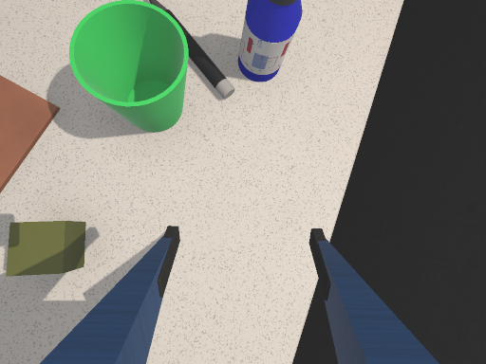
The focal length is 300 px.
Horizontal and vertical move so the jaws point at the bottle, in metres?
Right 0.016 m and up 0.082 m.
Horizontal and vertical move so the jaws point at the cube located at x=46, y=247, in metres?
Left 0.152 m and down 0.059 m.
Horizontal and vertical move so the jaws point at the cup, in metres?
Left 0.100 m and up 0.061 m.
Horizontal and vertical move so the jaws point at the marker, in metres?
Left 0.043 m and up 0.059 m.
Horizontal and vertical move so the jaws point at pixel x=102, y=17, in metres?
Left 0.102 m and up 0.095 m.
Horizontal and vertical move so the jaws point at pixel x=221, y=89, in metres?
Left 0.024 m and up 0.034 m.
